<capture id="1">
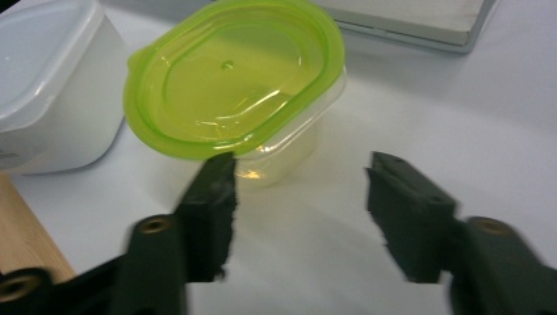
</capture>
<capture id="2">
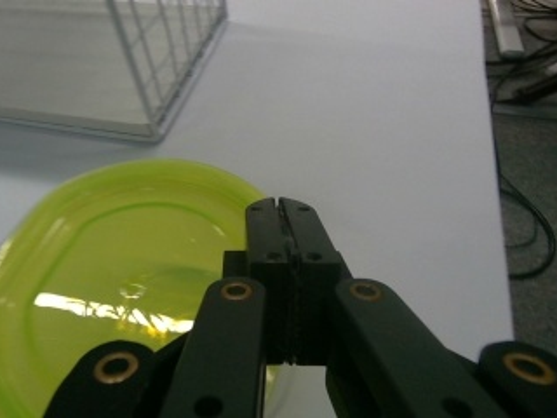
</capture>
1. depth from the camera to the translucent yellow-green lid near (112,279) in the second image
around 6.4 inches
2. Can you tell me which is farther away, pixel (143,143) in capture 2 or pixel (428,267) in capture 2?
pixel (143,143) in capture 2
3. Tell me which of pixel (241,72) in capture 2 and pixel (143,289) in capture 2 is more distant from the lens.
pixel (241,72) in capture 2
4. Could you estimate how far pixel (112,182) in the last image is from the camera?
around 6.4 inches
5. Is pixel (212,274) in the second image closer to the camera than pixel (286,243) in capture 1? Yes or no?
no
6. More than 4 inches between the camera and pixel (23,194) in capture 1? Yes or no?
yes
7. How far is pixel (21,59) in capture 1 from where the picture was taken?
around 7.2 inches
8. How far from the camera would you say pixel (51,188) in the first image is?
around 8.2 inches
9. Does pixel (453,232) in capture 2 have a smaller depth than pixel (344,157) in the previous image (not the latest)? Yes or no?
no
